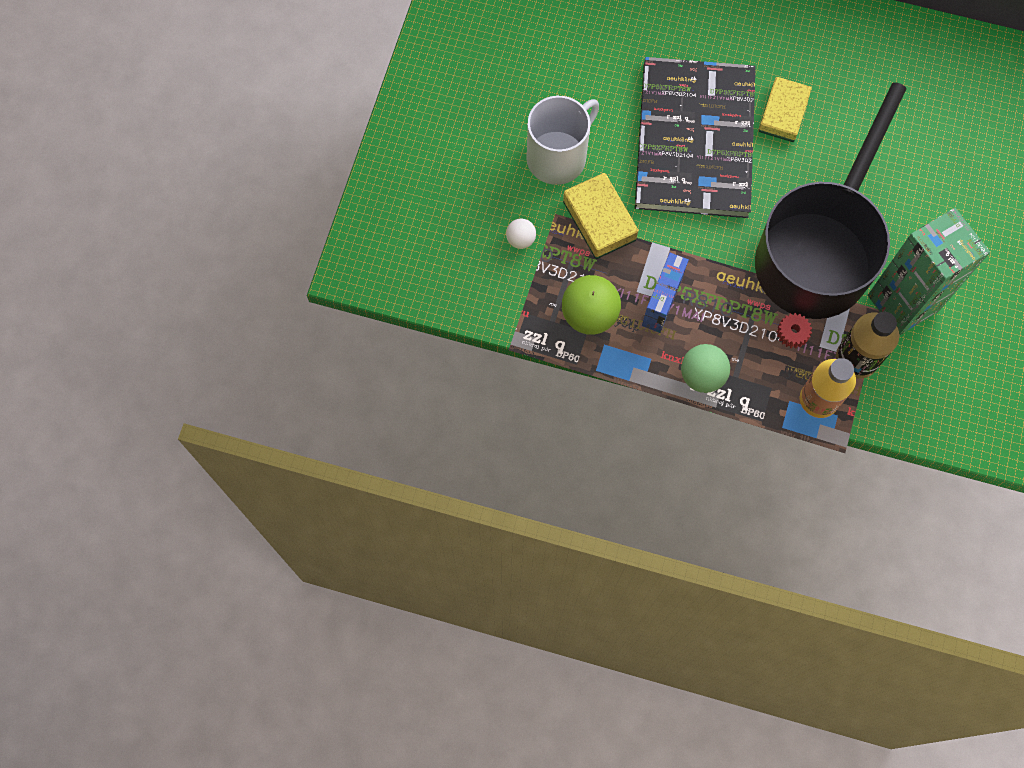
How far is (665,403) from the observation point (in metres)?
2.535

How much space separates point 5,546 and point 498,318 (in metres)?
1.172

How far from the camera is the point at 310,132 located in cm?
271.4

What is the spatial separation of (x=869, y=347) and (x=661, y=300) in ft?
0.924

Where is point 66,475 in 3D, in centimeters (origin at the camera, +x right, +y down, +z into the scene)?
(-84.8, 17.4, 248.3)

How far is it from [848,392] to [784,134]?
43.3 cm

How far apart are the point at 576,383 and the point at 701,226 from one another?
2.330 ft

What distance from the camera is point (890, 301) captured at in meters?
1.804

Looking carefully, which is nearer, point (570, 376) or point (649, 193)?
point (649, 193)

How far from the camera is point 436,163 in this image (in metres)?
1.919

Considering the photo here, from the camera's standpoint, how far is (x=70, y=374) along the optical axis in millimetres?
2546

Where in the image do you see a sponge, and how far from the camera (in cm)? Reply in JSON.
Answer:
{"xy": [600, 215], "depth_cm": 185.6}

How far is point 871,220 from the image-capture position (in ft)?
5.972

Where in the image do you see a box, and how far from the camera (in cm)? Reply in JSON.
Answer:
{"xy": [928, 270], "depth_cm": 166.7}

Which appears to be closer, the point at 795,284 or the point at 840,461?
the point at 795,284

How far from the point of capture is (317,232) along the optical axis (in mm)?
2643

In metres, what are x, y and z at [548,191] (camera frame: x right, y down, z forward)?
(0.053, -0.281, 1.906)

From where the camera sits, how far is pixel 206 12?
9.194ft
